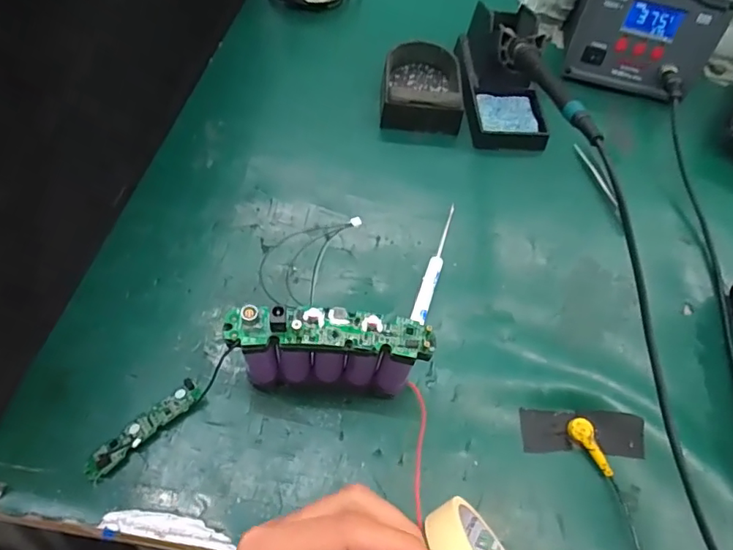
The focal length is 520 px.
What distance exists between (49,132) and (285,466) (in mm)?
251

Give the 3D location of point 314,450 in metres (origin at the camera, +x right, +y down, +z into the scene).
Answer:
(-0.034, 0.115, 0.342)

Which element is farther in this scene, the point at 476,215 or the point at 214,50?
the point at 214,50

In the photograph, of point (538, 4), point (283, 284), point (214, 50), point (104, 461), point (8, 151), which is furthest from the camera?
point (538, 4)

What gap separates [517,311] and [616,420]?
10.1 centimetres

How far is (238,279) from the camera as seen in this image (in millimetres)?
403

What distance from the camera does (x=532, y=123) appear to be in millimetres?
505

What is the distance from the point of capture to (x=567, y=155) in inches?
20.09

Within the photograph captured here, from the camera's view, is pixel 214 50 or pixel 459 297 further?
pixel 214 50

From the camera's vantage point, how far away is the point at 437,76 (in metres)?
0.542

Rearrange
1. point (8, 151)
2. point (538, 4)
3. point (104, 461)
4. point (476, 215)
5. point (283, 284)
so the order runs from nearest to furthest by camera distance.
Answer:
point (8, 151) < point (104, 461) < point (283, 284) < point (476, 215) < point (538, 4)

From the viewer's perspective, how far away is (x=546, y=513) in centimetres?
33.6

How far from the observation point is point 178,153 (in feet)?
1.496

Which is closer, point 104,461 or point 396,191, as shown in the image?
point 104,461

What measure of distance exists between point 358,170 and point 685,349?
11.97 inches

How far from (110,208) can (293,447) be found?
9.18 inches

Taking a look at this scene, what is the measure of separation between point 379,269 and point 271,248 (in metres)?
0.089

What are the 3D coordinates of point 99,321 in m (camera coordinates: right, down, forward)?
(-0.190, 0.033, 0.371)

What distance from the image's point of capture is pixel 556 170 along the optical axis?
0.498 meters

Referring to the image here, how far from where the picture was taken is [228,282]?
1.316 ft

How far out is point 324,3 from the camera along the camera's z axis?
1.942 feet

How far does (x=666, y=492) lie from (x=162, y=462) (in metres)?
0.328

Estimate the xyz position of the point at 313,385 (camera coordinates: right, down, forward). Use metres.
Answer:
(-0.037, 0.078, 0.366)
